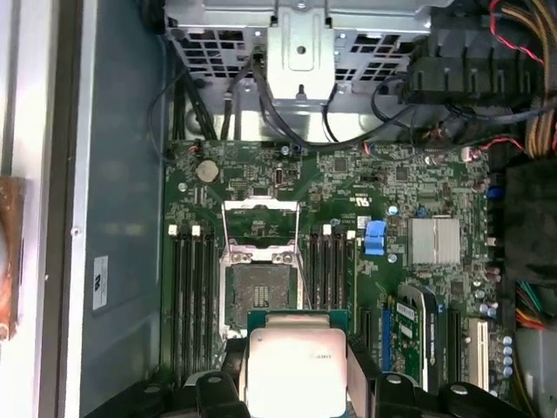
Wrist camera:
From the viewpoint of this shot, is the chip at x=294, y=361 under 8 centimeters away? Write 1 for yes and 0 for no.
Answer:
0
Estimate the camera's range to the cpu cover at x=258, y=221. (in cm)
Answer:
31.8 centimeters
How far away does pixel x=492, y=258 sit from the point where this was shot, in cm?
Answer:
31.9 centimeters
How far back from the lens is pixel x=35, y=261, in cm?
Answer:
33.3 centimeters
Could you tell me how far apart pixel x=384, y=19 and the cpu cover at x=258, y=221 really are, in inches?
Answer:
7.5 inches
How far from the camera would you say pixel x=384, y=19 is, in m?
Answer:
0.250 meters
